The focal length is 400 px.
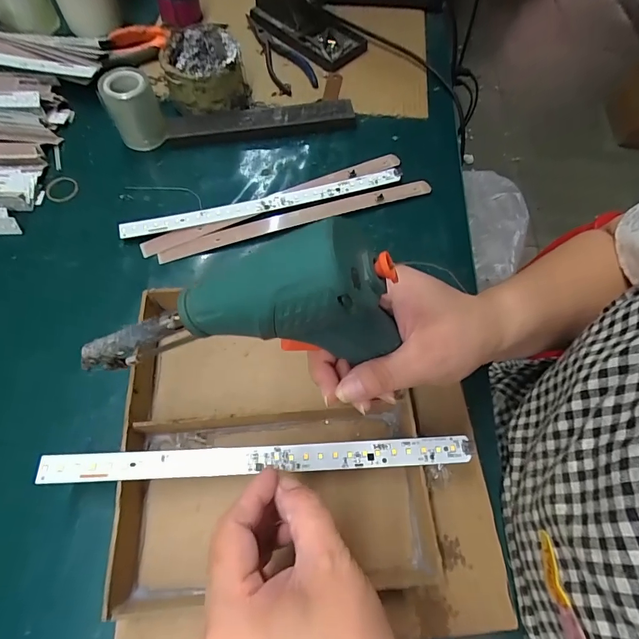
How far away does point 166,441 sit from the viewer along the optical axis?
30.7 centimetres

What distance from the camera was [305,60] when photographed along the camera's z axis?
51.8 centimetres

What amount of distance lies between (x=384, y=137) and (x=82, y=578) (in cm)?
49.5

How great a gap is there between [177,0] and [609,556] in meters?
0.695

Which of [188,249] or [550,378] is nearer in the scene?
[550,378]

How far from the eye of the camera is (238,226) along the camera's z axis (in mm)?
400

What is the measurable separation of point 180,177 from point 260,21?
0.914ft

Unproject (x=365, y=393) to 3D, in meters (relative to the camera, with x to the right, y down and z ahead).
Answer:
(0.026, 0.042, 0.229)

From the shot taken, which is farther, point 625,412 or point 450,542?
point 450,542

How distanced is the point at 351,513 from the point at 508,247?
0.634 meters

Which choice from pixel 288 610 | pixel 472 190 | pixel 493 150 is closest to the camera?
pixel 288 610

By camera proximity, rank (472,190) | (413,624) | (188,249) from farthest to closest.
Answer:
(472,190), (188,249), (413,624)

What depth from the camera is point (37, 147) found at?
0.432m

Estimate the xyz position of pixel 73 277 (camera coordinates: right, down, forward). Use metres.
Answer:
(-0.227, -0.038, 0.372)

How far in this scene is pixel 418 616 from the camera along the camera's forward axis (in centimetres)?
26.4

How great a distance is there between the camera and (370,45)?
1.707ft

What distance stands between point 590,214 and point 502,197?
927 mm

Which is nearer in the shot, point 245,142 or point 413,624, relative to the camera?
point 413,624

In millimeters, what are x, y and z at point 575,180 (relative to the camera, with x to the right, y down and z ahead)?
(942, -511, 1478)

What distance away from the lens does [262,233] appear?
397mm

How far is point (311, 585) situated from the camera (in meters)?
0.172

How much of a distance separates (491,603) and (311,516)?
166mm

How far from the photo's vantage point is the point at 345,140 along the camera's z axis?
1.534ft
